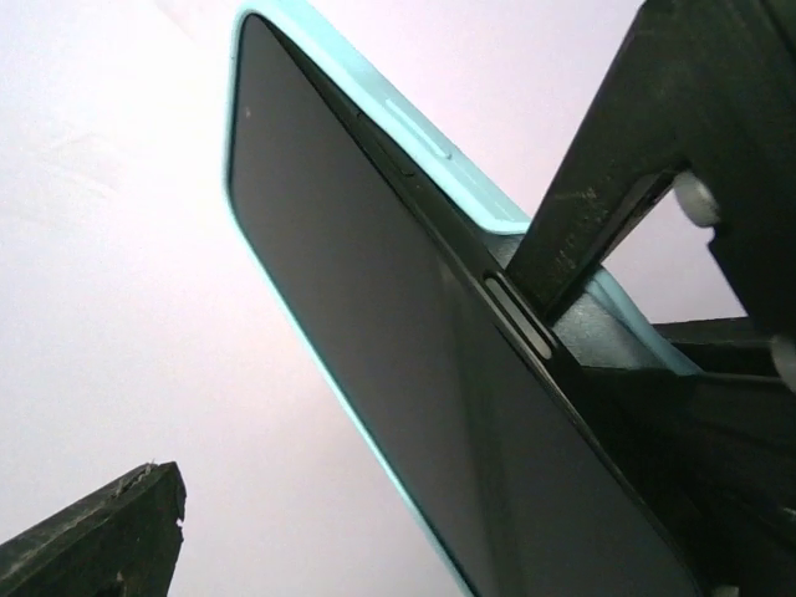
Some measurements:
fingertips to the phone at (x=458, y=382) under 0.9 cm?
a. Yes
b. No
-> b
